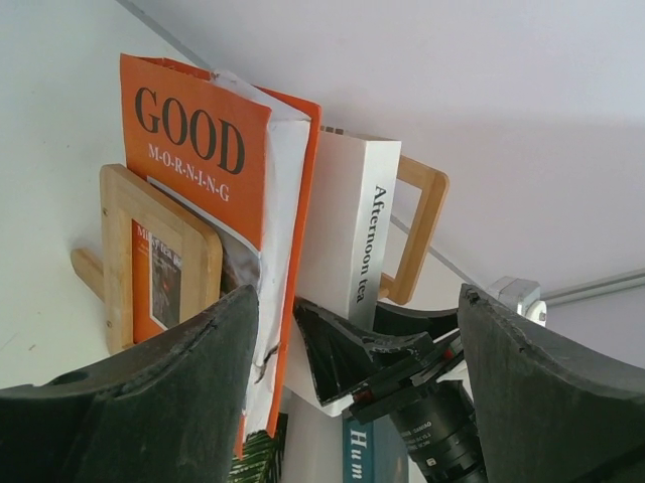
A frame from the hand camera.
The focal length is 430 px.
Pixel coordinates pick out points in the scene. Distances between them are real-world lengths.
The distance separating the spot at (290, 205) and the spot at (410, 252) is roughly 348 millimeters.
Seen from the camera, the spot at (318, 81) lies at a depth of 658 millimeters.
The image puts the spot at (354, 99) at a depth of 671 millimeters.
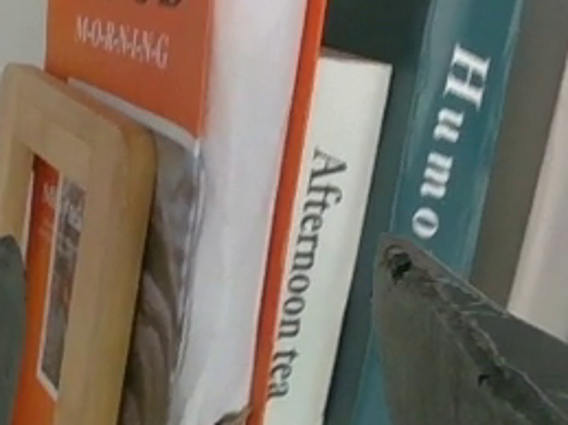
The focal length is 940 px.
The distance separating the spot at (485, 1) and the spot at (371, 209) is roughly 79 millimeters.
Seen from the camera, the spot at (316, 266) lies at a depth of 328 millimeters.
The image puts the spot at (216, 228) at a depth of 283 millimeters.
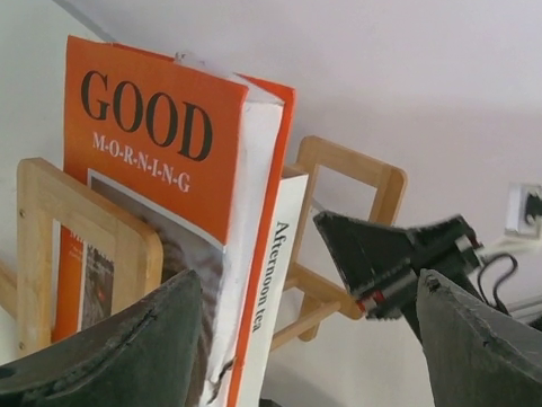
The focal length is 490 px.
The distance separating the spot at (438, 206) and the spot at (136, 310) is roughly 772 millimeters.
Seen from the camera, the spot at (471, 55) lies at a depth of 600 millimeters.
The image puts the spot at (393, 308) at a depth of 340 millimeters.
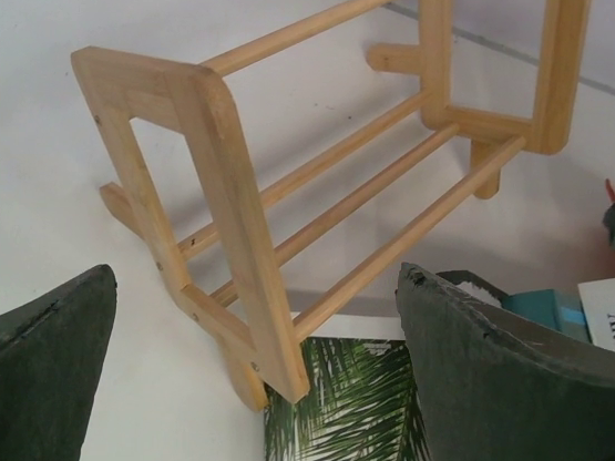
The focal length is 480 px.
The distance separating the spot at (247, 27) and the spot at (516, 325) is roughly 487 millimeters.
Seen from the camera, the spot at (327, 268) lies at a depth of 447 millimeters.
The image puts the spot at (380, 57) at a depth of 541 millimeters.
